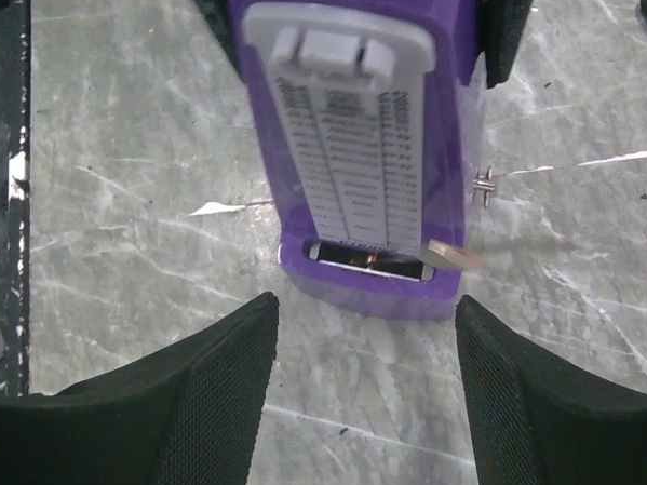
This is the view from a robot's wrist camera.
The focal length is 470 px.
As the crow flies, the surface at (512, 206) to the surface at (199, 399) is 0.216 m.
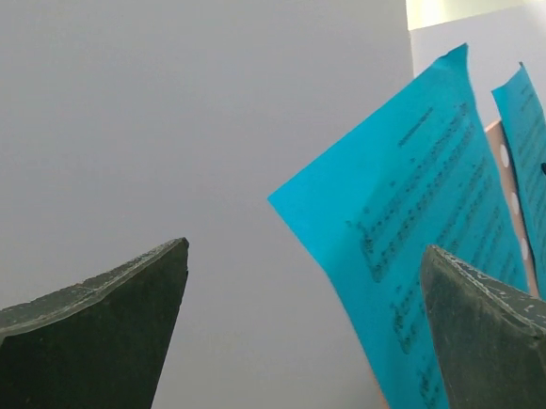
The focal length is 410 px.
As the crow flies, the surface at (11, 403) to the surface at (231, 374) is 0.589 m.
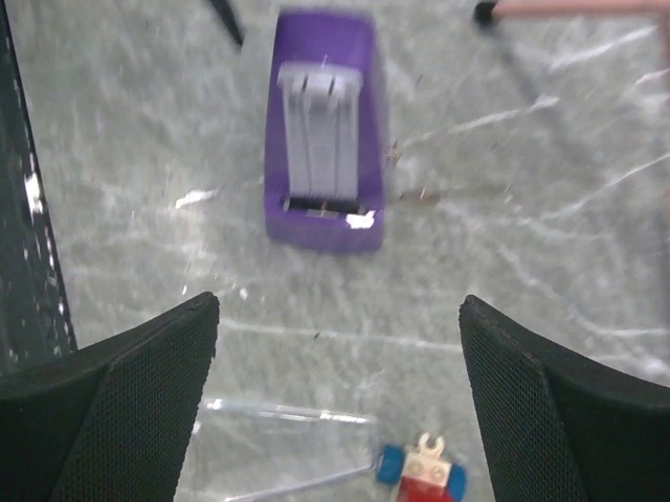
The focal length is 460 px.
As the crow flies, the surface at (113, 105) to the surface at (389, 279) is 0.269 m.
